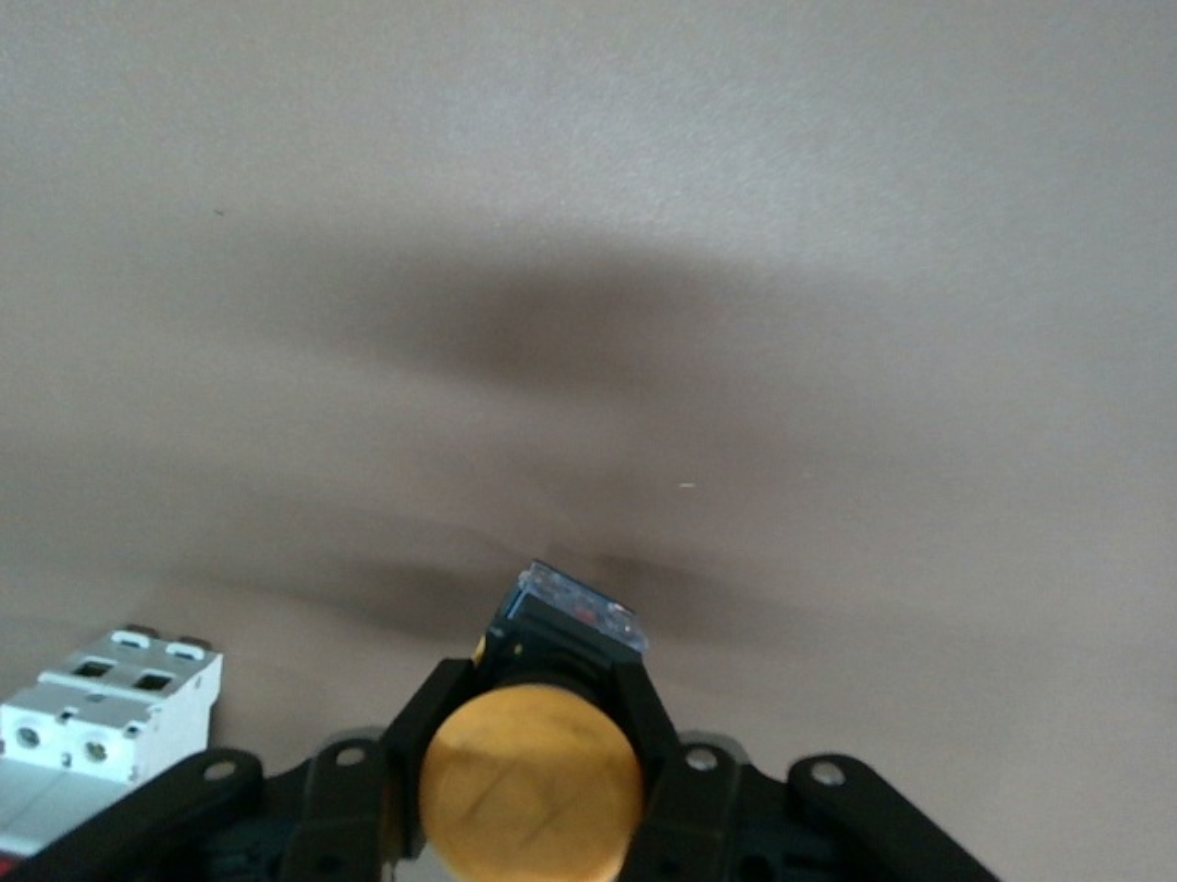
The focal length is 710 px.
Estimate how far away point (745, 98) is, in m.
0.173
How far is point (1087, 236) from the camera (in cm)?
17.8
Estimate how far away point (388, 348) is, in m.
0.192
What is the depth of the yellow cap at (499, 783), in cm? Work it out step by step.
Physical span ≈ 3.8 cm
Edges: (420, 783), (640, 783)
Apparent span = 640 − 420 = 220 px
Depth = focal length × physical span ÷ apparent span = 710 × 3.8 ÷ 220 = 12.3 cm
